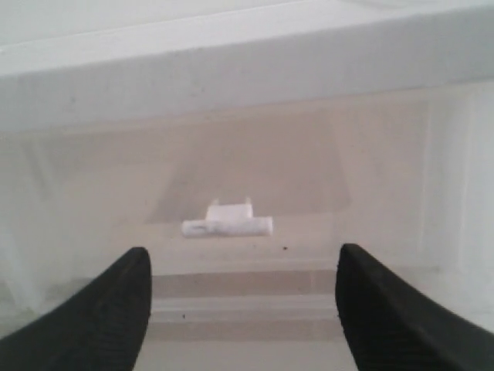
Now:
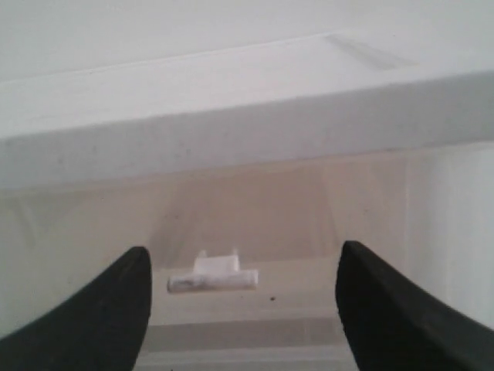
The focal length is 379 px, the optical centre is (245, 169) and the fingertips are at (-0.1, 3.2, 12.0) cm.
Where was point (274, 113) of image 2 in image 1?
[294, 48]
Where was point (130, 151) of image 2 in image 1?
[144, 90]
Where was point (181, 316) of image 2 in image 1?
[193, 265]
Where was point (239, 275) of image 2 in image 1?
[252, 222]
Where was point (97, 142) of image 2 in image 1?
[109, 80]
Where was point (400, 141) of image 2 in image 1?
[423, 77]
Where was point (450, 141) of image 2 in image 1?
[475, 77]
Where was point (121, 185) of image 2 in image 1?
[134, 126]
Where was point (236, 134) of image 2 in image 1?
[253, 72]
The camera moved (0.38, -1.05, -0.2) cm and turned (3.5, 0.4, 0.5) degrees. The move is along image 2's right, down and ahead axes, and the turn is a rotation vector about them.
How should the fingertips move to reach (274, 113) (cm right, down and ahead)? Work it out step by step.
In image 1: (294, 48)
Lens distortion: small
Corrected for the turn = (294, 48) rotated by (-3.5, -0.4, -0.5) degrees = (290, 73)
Disparity in y = 73 − 113 = -40 px
Pixels from centre = 73 − 169 = -96 px
Depth = (focal length × move down − pixels from centre × move ahead) ÷ disparity = (379 × (-1.05) − (-96) × (-0.2)) ÷ (-40) = (-397.95 − 19.2) ÷ (-40) = -417.15 ÷ (-40) = 10.4 cm
Right of the camera = (x − centre x) × depth ÷ focal length = (274 − 245) × 10.4 ÷ 379 = 0.8 cm
Down from the camera = (y − centre y) × depth ÷ focal length = (113 − 169) × 10.4 ÷ 379 = -1.5 cm
From the fingertips = (right, down, depth) − fingertips = (0.8, -1.5, 10.4) − (-0.1, 3.2, 12.0) = (0.9, -4.7, -1.6) cm
Is that point where the fingertips would close? no
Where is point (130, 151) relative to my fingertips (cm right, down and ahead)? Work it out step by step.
In image 1: (144, 90)
Lens distortion: small
Corrected for the turn = (144, 90) rotated by (-3.5, -0.4, -0.5) degrees = (142, 115)
Disparity in y = 115 − 151 = -36 px
Pixels from centre = 115 − 169 = -54 px
Depth = (focal length × move down − pixels from centre × move ahead) ÷ disparity = (379 × (-1.05) − (-54) × (-0.2)) ÷ (-36) = (-397.95 − 10.8) ÷ (-36) = -408.75 ÷ (-36) = 11.4 cm
Right of the camera = (x − centre x) × depth ÷ focal length = (130 − 245) × 11.4 ÷ 379 = -3.5 cm
Down from the camera = (y − centre y) × depth ÷ focal length = (151 − 169) × 11.4 ÷ 379 = -0.5 cm
From the fingertips = (right, down, depth) − fingertips = (-3.5, -0.5, 11.4) − (-0.1, 3.2, 12.0) = (-3.4, -3.7, -0.6) cm
Is that point where the fingertips would close? no
